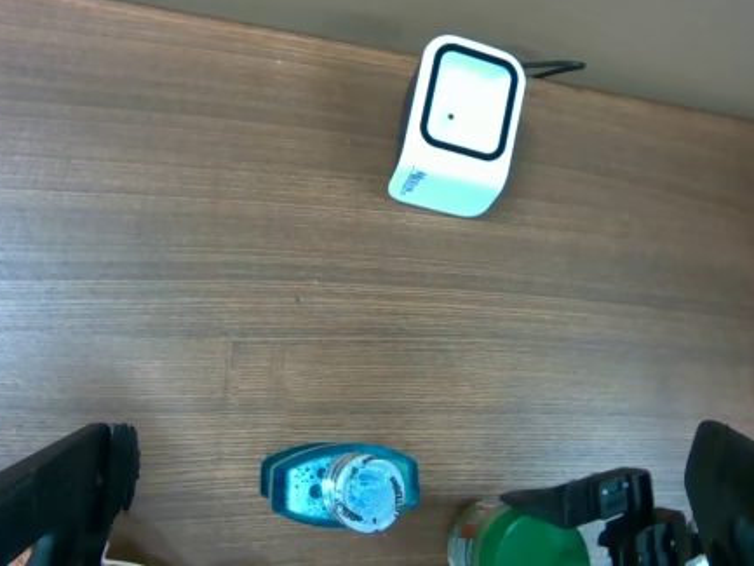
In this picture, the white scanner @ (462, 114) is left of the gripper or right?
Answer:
Right
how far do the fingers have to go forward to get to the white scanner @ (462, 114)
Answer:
Around 382 mm
